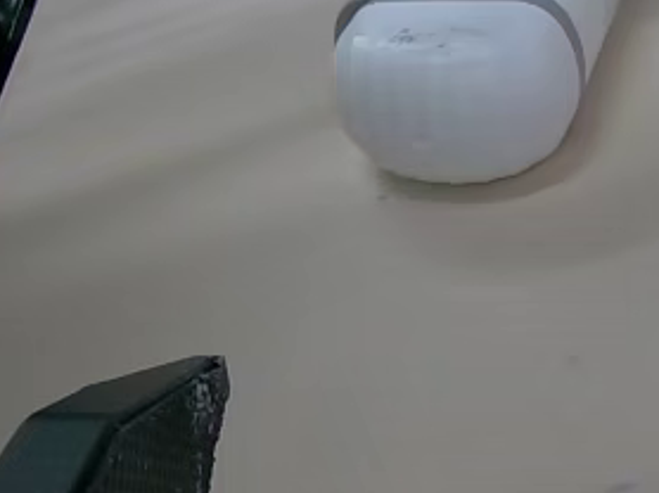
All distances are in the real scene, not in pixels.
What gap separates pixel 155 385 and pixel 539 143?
0.17 m

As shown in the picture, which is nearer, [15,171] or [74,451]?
[74,451]

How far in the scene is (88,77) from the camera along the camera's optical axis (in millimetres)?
394

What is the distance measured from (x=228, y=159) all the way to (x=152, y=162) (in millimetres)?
29

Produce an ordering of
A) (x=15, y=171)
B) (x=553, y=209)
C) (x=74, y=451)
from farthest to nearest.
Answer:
(x=15, y=171) → (x=553, y=209) → (x=74, y=451)

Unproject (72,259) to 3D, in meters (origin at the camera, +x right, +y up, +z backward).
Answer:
(-0.076, -0.005, -0.291)

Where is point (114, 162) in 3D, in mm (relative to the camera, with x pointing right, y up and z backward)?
(-71, 28, -330)

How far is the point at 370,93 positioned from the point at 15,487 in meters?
0.19

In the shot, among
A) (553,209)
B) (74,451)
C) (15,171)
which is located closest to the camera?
(74,451)

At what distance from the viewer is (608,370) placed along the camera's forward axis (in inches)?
7.45

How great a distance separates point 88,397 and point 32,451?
1.2 cm

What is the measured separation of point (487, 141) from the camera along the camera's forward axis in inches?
9.38

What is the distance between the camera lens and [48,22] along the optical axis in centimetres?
46.1

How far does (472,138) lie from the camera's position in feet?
0.78

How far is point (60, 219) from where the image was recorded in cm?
31.3

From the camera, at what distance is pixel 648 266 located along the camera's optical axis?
20.9 cm

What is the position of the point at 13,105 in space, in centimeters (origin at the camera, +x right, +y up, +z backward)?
(-12.4, 5.5, -39.4)

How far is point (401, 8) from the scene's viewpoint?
0.825ft

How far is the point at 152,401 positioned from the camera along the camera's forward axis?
83 millimetres

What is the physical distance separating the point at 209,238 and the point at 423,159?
2.76 inches
